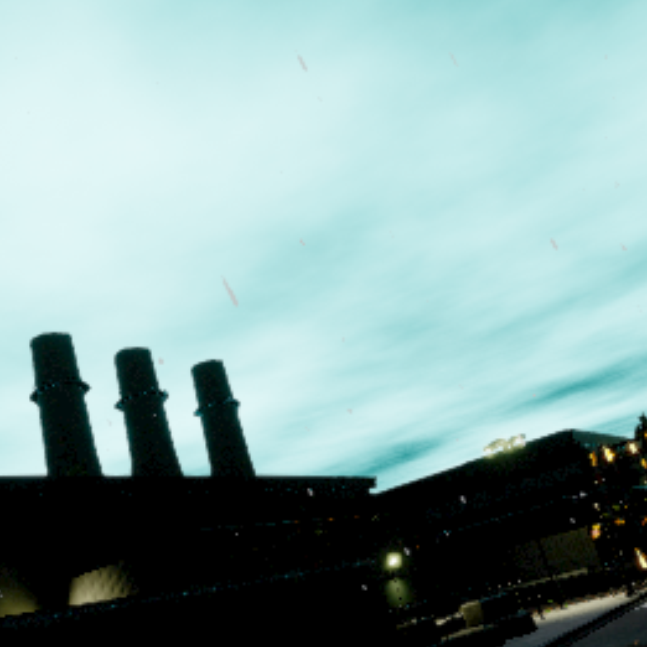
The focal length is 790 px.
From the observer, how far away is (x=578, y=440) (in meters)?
58.6

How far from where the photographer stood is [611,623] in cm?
3389

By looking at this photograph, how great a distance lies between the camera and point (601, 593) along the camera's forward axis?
48280 mm

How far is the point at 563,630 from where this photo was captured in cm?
3260
